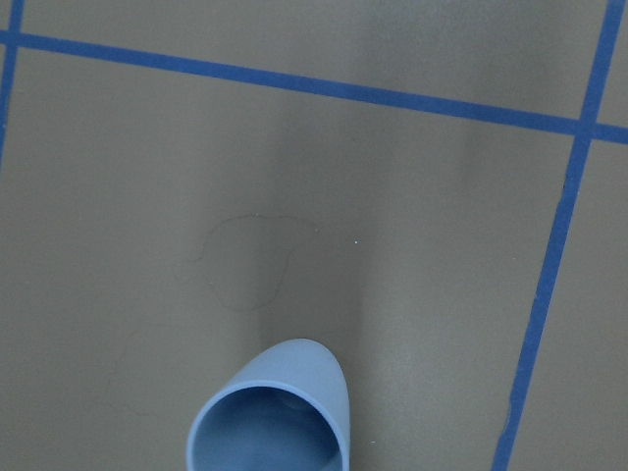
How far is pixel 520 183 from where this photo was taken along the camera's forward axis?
257mm

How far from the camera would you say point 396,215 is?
0.879ft

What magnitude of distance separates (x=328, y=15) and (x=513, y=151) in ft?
0.431

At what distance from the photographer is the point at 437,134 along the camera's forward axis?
260 millimetres

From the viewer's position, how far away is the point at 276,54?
0.266 m

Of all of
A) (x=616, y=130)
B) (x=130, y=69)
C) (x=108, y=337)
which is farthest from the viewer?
(x=108, y=337)

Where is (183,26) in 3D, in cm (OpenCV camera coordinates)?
(-7.8, -12.5, 27.1)

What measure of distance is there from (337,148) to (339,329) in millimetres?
110

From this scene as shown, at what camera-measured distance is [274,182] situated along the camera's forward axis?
27.5cm

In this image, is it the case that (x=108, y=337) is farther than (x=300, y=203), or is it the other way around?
(x=108, y=337)

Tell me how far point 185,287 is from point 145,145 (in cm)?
9.3

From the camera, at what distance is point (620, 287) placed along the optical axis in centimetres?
25.7

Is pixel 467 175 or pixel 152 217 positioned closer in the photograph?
pixel 467 175

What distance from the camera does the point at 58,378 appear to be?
0.309 m

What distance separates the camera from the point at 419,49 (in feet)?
0.839

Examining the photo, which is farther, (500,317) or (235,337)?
(235,337)

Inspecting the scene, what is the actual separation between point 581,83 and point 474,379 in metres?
0.179

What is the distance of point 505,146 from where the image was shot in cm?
25.6

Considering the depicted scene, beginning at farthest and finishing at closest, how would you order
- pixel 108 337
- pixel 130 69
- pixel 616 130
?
pixel 108 337, pixel 130 69, pixel 616 130

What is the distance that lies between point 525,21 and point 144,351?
0.304 metres

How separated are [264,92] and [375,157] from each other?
76 millimetres

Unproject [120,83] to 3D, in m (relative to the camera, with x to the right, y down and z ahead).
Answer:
(-0.120, -0.093, 0.280)

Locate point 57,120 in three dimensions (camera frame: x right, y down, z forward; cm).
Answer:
(-16.4, -7.2, 28.8)
